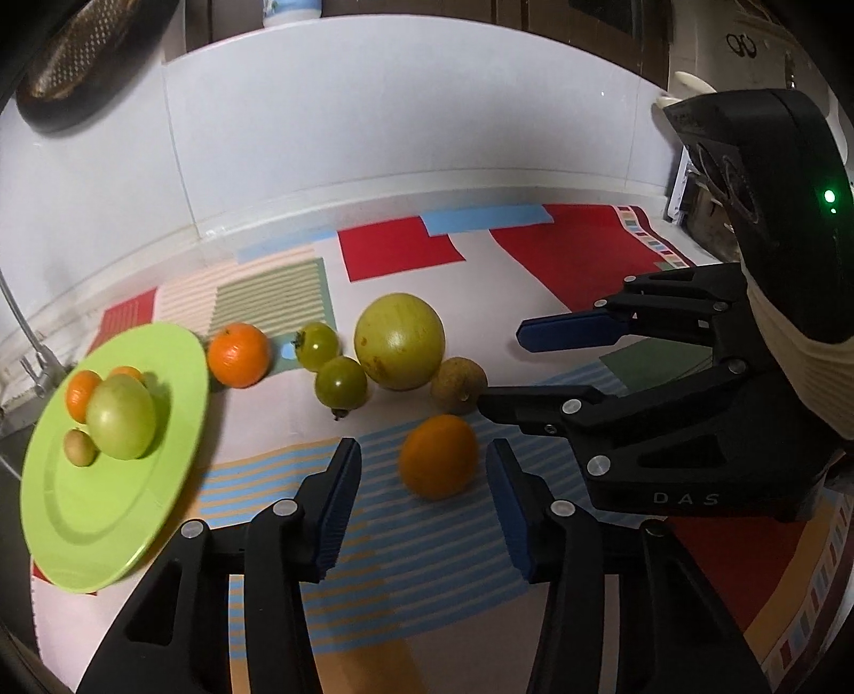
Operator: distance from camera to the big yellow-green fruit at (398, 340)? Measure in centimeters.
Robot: Around 15.6 cm.
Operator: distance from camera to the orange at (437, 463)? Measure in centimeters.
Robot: Around 12.6 cm.
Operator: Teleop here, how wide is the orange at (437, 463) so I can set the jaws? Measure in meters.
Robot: About 0.035 m.
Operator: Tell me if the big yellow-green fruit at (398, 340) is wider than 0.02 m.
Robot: yes
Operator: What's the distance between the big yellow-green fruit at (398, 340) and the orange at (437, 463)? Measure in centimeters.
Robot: It comes to 6.1 cm.
